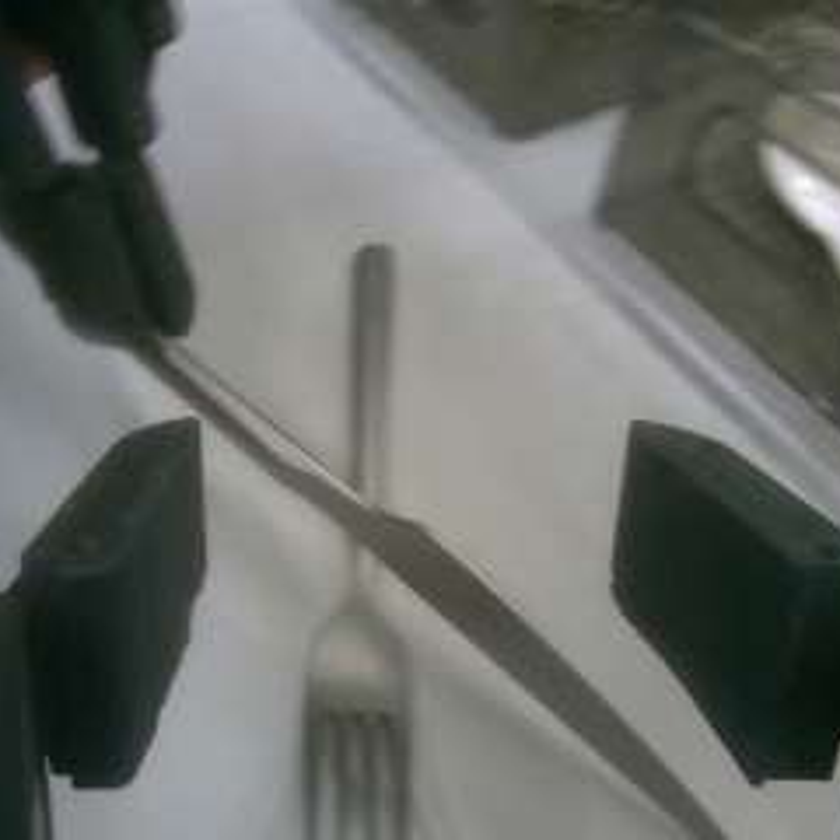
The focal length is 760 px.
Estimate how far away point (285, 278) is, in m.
0.25
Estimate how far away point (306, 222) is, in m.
0.27
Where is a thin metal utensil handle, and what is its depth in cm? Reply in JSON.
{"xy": [411, 551], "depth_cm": 19.0}
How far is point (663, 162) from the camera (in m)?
0.24
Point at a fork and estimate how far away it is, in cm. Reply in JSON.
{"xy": [355, 715], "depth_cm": 16.7}
